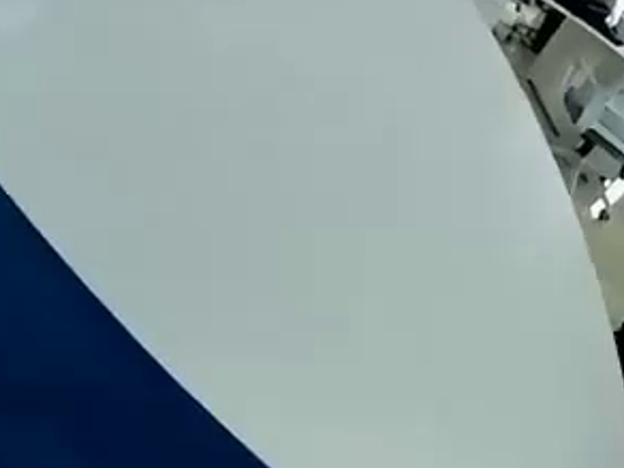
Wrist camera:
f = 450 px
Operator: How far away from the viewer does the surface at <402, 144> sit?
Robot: 26.6 centimetres.
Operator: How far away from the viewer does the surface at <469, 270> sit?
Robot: 21.0 centimetres.
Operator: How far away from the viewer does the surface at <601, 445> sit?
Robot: 16.3 centimetres.
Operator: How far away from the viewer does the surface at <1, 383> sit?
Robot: 11.3 centimetres.
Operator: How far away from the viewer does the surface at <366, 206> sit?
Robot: 21.7 centimetres.
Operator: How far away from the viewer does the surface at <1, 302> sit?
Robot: 13.0 centimetres.
